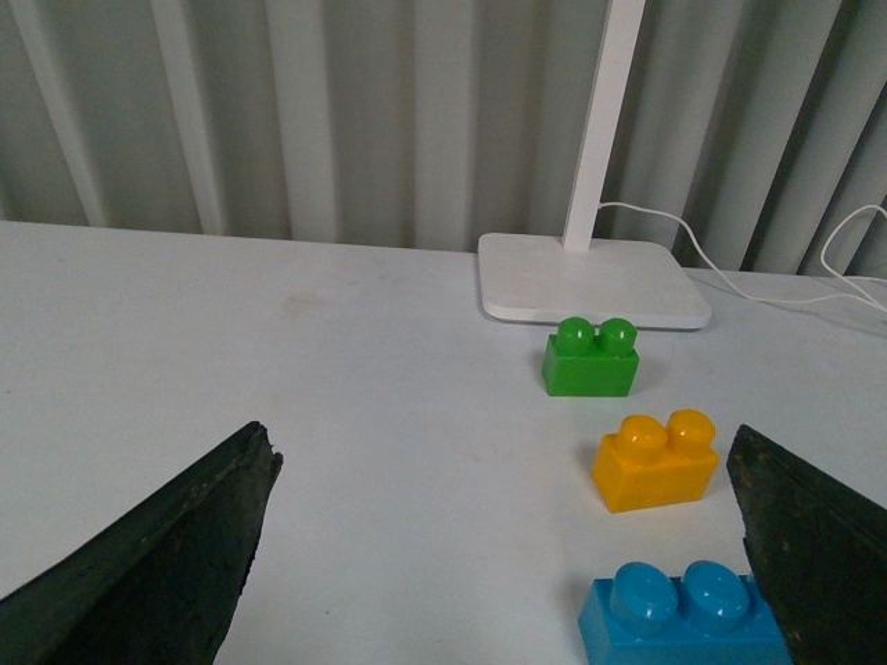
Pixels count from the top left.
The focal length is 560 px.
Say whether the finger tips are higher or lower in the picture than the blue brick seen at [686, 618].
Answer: higher
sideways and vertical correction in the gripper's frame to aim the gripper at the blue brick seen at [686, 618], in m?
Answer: right: 0.093 m; down: 0.152 m
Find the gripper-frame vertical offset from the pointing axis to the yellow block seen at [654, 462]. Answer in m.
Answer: down: 0.153 m
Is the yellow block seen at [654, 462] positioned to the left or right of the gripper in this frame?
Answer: right
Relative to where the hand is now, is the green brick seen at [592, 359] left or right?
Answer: right
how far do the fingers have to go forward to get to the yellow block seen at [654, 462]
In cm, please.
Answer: 16.2 cm
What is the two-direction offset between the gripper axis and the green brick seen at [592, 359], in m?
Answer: right: 0.099 m; down: 0.147 m
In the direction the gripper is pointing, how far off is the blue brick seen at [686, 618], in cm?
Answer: 6.4 cm
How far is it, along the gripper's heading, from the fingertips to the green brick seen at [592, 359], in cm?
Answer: 26.4 cm
